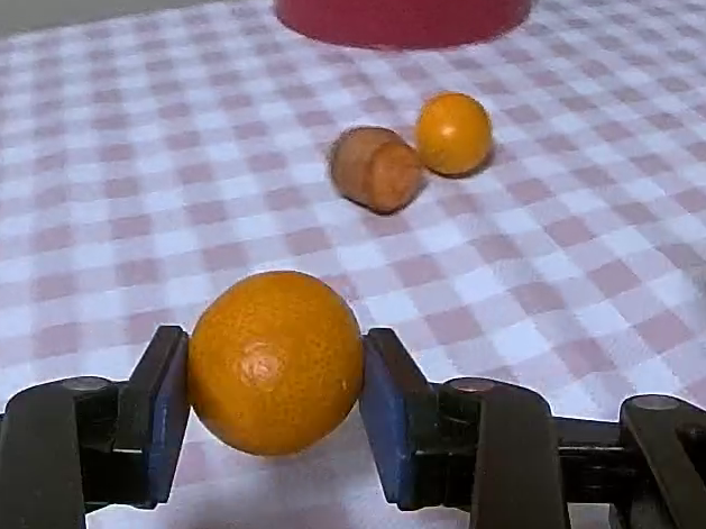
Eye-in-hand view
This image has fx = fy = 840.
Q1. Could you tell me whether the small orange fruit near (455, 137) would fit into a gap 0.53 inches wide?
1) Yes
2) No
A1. 2

